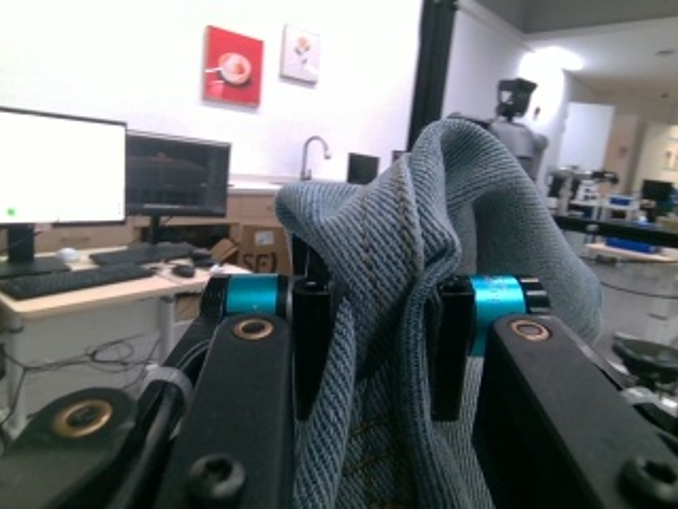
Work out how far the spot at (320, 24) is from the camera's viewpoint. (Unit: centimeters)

Roughly 353.9 centimeters from the viewpoint.

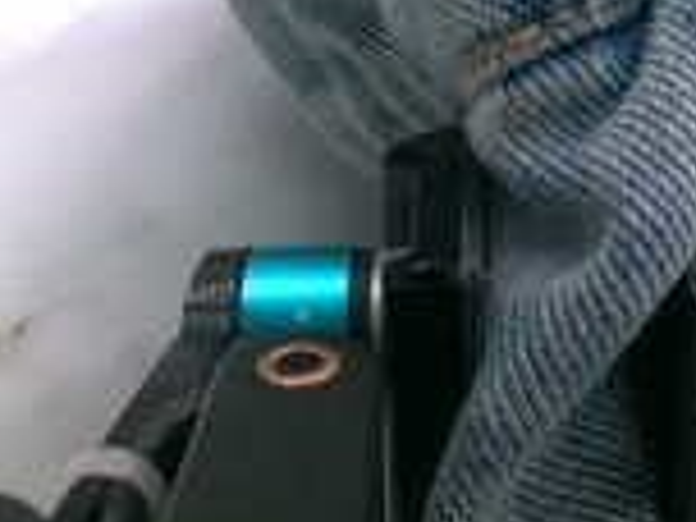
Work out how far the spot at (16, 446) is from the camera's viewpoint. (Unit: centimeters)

Roughly 11.6 centimeters from the viewpoint.

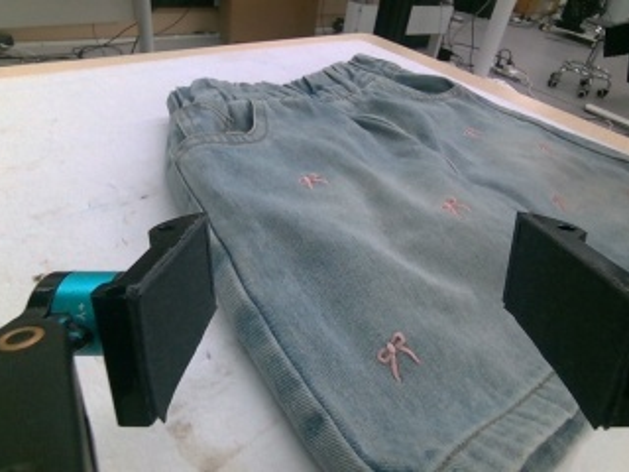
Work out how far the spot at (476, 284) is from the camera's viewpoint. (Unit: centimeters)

Roughly 21.6 centimeters from the viewpoint.

